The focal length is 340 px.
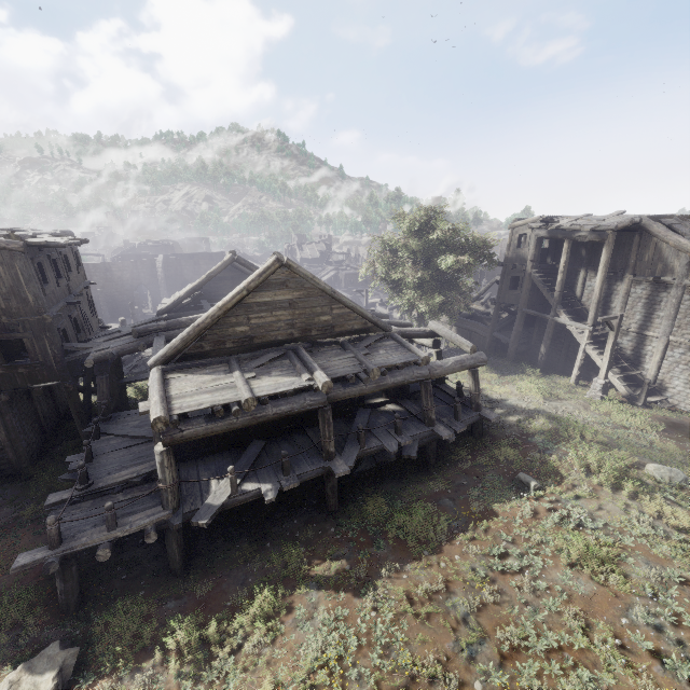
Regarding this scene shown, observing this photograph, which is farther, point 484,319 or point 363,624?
point 484,319

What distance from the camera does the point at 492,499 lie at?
10891mm

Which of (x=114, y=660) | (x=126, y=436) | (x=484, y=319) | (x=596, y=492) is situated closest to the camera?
(x=114, y=660)

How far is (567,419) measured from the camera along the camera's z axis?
13.5m

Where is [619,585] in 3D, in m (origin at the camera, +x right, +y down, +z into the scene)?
(6.01, 5.27, 7.55)

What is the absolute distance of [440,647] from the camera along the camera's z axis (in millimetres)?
7012

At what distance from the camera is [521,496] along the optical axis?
10.8 m

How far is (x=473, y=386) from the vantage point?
1370cm

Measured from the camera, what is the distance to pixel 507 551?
902cm

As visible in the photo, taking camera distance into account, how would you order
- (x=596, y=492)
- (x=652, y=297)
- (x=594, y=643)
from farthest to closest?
(x=652, y=297) > (x=596, y=492) > (x=594, y=643)

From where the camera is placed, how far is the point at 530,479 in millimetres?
10922

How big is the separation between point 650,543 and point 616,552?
107 cm

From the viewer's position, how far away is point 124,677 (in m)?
7.07

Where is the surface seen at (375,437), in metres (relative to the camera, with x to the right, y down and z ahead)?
(1.09, 3.28, 12.29)

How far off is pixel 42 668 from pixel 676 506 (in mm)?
16130

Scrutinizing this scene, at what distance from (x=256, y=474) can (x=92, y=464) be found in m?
5.55

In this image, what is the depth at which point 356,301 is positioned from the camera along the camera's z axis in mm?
54469

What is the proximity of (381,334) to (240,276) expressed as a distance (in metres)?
14.7

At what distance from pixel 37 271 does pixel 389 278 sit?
18.4m

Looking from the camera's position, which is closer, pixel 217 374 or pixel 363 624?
pixel 363 624

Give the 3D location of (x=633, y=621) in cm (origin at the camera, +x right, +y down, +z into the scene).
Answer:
(572, 549, 685)

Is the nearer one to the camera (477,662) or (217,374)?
(477,662)

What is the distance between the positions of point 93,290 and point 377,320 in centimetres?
4304
